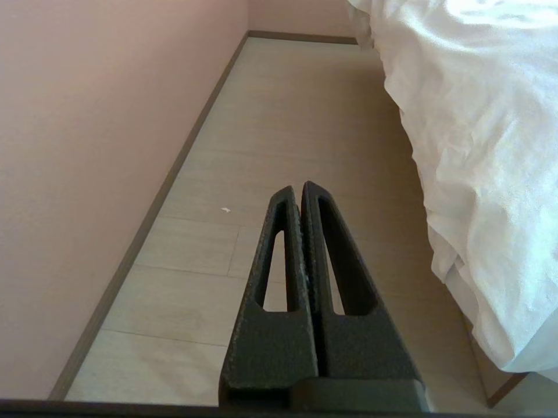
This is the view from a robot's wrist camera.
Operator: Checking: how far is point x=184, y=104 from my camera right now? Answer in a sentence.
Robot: It's 52.2 inches away.
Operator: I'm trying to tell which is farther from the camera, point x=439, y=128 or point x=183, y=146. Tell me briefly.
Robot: Point x=183, y=146, I'd say.
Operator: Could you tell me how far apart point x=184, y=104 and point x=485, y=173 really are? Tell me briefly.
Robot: 43.3 inches or so.
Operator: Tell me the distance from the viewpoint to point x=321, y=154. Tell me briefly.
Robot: Approximately 57.1 inches.
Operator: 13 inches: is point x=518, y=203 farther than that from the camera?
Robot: yes
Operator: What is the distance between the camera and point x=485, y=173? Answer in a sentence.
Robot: I'd estimate 17.6 inches.
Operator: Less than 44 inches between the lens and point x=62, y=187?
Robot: yes
